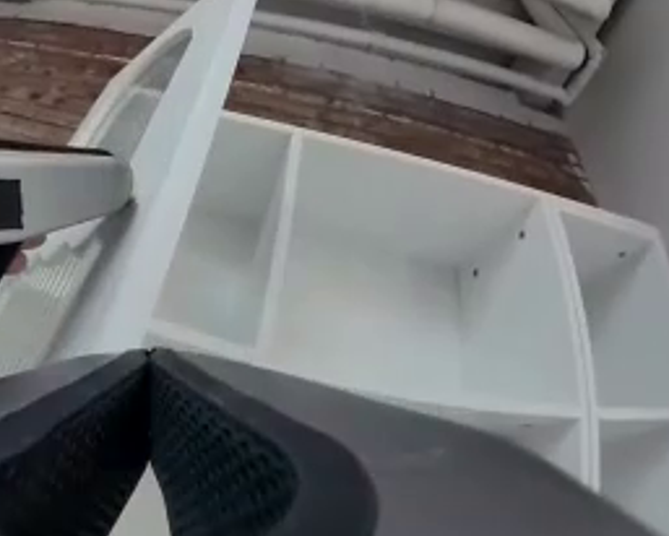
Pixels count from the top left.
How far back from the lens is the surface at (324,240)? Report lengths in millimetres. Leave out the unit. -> 754
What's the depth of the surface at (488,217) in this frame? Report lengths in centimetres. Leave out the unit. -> 68.9
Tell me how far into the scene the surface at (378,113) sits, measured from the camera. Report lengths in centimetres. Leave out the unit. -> 112.2
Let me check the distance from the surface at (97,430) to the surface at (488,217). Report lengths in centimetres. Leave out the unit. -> 68.8
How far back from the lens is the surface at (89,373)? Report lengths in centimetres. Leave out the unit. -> 8.8
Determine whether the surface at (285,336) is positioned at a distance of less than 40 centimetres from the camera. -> No.
